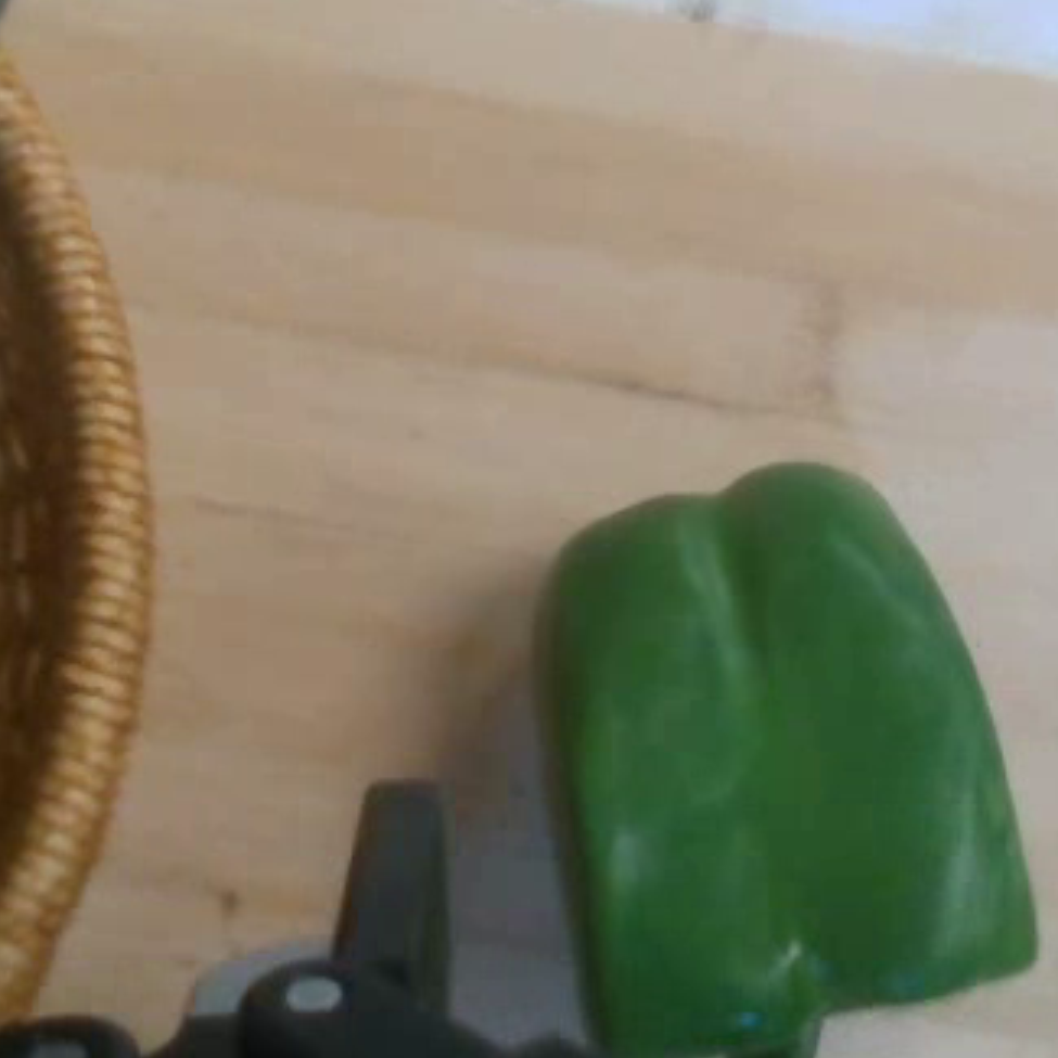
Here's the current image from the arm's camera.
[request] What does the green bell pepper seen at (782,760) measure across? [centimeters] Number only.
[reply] 5.7
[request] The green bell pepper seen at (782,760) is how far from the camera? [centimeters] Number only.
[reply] 25.7
